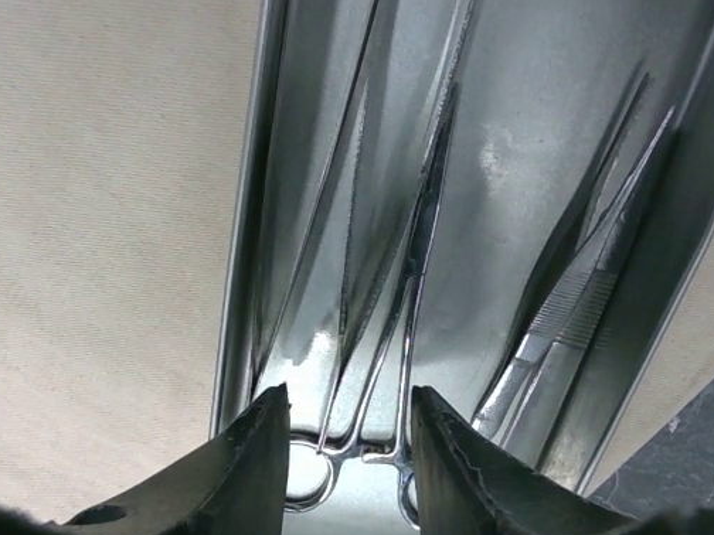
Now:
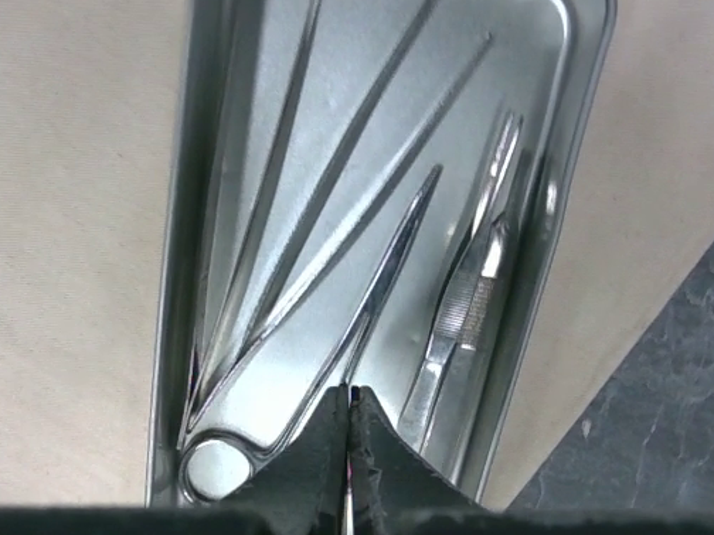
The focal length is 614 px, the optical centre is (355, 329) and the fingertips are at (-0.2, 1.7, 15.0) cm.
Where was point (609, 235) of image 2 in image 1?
out of view
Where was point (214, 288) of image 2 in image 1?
[277, 272]
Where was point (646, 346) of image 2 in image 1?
out of view
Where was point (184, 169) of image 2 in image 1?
[256, 135]
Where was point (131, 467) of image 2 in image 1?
[178, 456]
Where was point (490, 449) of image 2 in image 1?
[599, 447]
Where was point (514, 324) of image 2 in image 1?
[619, 320]
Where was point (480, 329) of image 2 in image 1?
[582, 325]
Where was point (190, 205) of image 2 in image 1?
[255, 179]
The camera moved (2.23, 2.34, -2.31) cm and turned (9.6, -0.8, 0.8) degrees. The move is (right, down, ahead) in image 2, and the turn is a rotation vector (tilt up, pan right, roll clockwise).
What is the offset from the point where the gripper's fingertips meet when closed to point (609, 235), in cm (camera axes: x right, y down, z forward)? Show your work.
In image 1: out of view, so can't triangulate
Estimated depth ≈ 16.4 cm
Right of the camera = (x - centre x) * depth / focal length = (609 - 355) * 16.4 / 614 = 6.8 cm
Down from the camera = (y - centre y) * depth / focal length = (235 - 329) * 16.4 / 614 = -2.5 cm
From the fingertips = (right, down, depth) - fingertips = (6.8, -2.5, 16.4) - (-0.2, 1.7, 15.0) = (7.0, -4.2, 1.4) cm
Would the fingertips close on that exact spot? no
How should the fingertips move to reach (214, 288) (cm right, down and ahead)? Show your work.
In image 1: (277, 272)
Lens distortion: small
With the camera's turn undone = (277, 272) rotated by (-9.6, 0.8, -0.8) degrees = (286, 376)
Disparity in y = 376 - 288 = 88 px
Pixels from centre = 376 - 329 = 47 px
Depth = (focal length * move down - pixels from centre * move ahead) / disparity = (614 * 2.34 - 47 * (-2.31)) / 88 = (1436.76 - (-108.57)) / 88 = 1545.33 / 88 = 17.6 cm
Right of the camera = (x - centre x) * depth / focal length = (214 - 355) * 17.6 / 614 = -4.0 cm
Down from the camera = (y - centre y) * depth / focal length = (288 - 329) * 17.6 / 614 = -1.2 cm
From the fingertips = (right, down, depth) - fingertips = (-4.0, -1.2, 17.6) - (-0.2, 1.7, 15.0) = (-3.8, -2.9, 2.6) cm
Would the fingertips close on that exact spot? no
